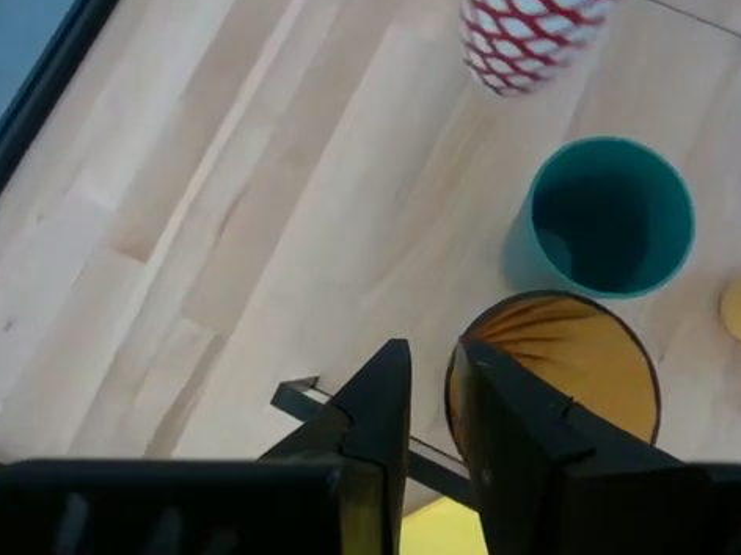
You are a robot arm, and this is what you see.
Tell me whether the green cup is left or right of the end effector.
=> right
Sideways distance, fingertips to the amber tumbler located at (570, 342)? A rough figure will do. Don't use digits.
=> nine centimetres to the right
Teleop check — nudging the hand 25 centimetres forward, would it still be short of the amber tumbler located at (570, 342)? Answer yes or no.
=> no
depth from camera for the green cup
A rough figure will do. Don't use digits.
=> thirty-four centimetres
